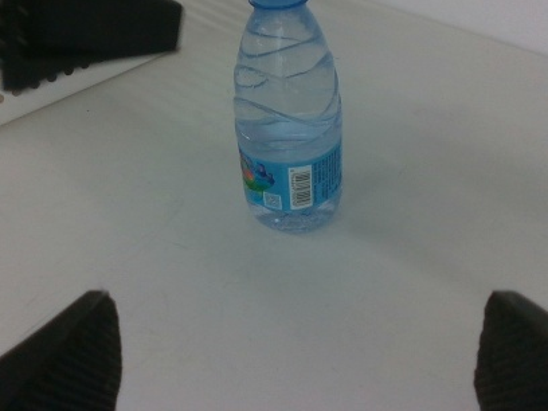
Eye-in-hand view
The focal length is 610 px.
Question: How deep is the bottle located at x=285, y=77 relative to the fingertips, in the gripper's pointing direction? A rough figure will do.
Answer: 211 mm

